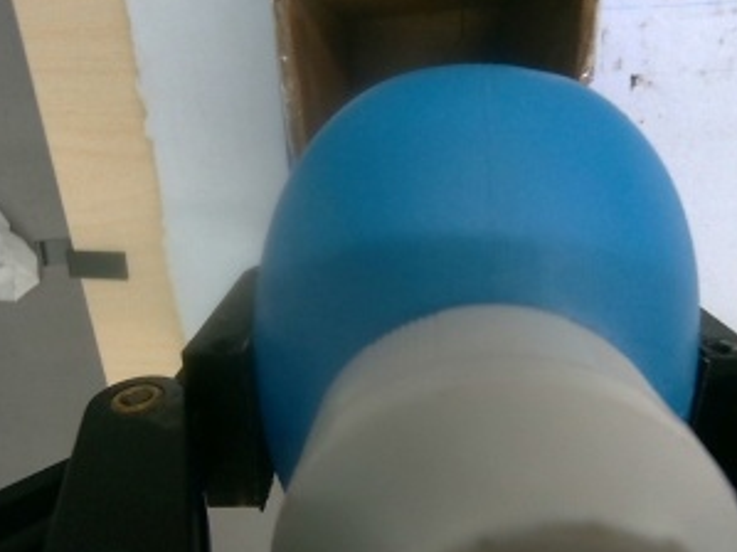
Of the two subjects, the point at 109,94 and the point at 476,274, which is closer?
the point at 476,274

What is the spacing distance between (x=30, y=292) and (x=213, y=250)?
38.30 inches

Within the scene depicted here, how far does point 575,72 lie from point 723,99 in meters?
0.208

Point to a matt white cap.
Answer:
(511, 457)

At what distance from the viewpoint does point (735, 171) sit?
0.321m

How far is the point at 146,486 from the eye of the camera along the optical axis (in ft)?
0.219

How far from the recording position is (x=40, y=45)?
0.348 m

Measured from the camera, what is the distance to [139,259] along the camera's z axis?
1.298 feet

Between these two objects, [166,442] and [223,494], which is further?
[223,494]

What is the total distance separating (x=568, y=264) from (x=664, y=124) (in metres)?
0.297

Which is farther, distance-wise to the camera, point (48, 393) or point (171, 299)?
point (48, 393)

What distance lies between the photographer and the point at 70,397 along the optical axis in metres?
1.203

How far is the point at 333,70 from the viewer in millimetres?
249

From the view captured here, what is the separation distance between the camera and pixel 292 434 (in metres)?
0.087

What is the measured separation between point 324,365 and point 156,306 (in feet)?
1.174

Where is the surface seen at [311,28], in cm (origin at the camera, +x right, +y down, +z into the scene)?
(-2.1, -9.2, 19.9)

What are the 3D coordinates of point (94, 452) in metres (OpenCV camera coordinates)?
(-0.037, 0.024, 0.073)

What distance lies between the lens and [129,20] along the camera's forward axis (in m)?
0.332
